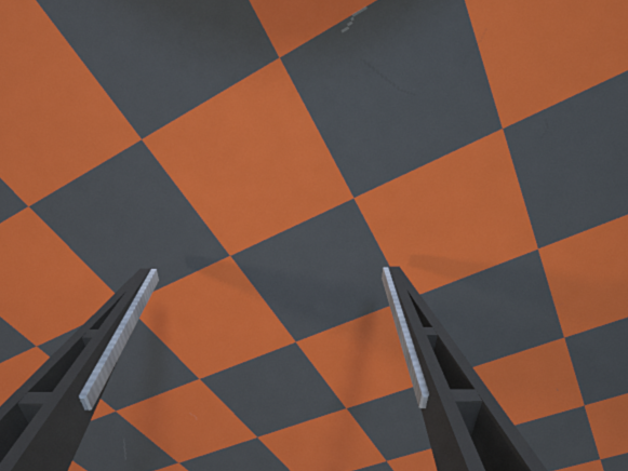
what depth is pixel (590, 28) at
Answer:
9.2 cm
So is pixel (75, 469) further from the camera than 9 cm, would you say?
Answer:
yes
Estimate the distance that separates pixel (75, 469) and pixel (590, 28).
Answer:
25.3 cm
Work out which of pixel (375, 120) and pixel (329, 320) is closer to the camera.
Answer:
pixel (375, 120)
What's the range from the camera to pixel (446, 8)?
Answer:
8.9 cm
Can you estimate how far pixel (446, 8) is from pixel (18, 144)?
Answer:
11.3 cm
